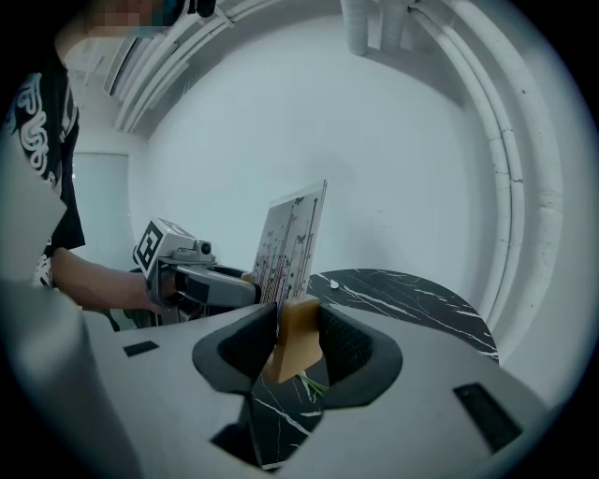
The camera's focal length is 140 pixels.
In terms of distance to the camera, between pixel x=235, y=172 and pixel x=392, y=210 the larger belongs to pixel x=235, y=172.
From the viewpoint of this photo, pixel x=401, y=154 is 53.0 cm away.
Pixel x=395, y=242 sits 61.7 cm from the camera.
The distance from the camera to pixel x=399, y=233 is 60.4 cm.
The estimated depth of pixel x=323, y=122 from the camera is 61.4 cm.
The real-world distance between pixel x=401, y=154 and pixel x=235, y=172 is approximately 94.9 cm.
